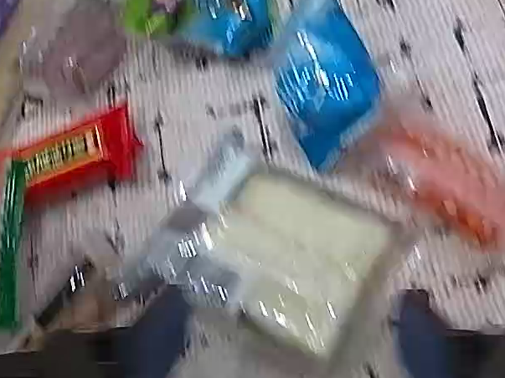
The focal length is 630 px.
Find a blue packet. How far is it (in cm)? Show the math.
Pixel: (330, 87)
Edges: (278, 91), (367, 50)
Size in the image = sqrt((367 - 278)**2 + (91 - 50)**2) = 98 px
Actual size ~ 3.3 cm
Distance = focal length * actual size / size in the image = 630 * 3.3 / 98 = 21.2 cm
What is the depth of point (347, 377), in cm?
17.6
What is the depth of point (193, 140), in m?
0.23
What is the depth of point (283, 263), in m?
0.18
